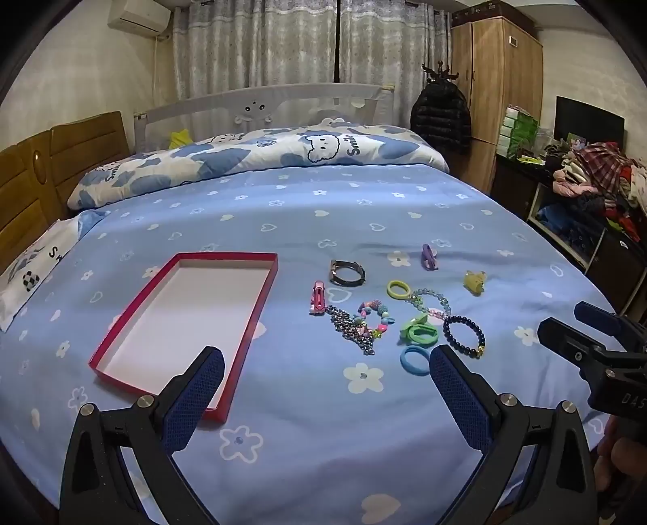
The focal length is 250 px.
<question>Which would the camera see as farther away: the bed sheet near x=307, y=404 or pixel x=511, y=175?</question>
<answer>Pixel x=511, y=175.</answer>
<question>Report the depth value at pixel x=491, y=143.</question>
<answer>1.52 m.</answer>
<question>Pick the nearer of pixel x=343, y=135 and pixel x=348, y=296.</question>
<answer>Pixel x=348, y=296.</answer>
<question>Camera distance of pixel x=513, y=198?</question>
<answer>1.44 m.</answer>
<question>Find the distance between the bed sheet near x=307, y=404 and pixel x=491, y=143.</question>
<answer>2.26 m.</answer>
